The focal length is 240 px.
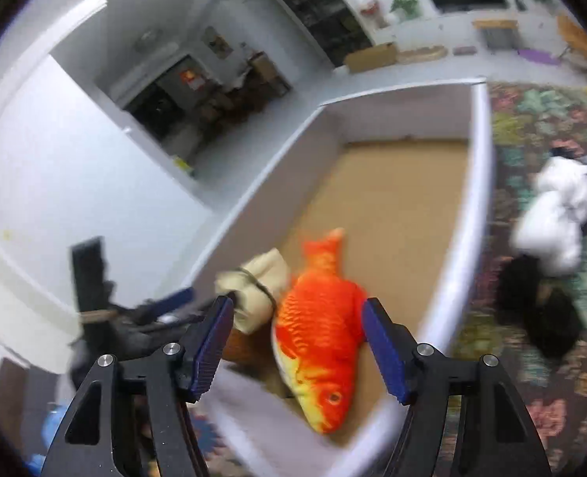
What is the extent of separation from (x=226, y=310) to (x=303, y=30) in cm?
374.8

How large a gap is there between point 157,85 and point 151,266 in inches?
113.92

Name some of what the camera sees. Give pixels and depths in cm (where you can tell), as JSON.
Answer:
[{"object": "orange fish", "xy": [318, 331], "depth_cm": 20.2}, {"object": "flowered cloth", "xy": [533, 127]}, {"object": "box", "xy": [471, 222], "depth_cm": 12.6}, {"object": "cream roll", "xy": [255, 288], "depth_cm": 24.9}]

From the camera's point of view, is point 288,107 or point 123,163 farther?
point 288,107

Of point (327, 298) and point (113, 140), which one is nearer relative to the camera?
point (327, 298)

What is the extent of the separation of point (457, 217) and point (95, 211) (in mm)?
2084

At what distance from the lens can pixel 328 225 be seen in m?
0.354

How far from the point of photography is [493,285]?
0.554 ft

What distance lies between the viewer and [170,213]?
1.776 m

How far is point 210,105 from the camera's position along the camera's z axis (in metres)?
3.269

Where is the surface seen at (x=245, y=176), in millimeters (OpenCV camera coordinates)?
(-444, -575, 2166)

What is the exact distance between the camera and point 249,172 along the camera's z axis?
2.167 meters

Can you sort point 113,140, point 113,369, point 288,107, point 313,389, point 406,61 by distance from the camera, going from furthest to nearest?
point 288,107 → point 406,61 → point 113,140 → point 313,389 → point 113,369

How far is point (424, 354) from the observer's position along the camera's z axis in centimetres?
6.8

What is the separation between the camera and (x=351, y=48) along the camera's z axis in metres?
2.347

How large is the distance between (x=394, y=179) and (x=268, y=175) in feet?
0.660

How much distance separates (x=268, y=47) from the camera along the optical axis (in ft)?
8.936

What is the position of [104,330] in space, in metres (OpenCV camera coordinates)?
(-0.139, 0.068, 0.128)
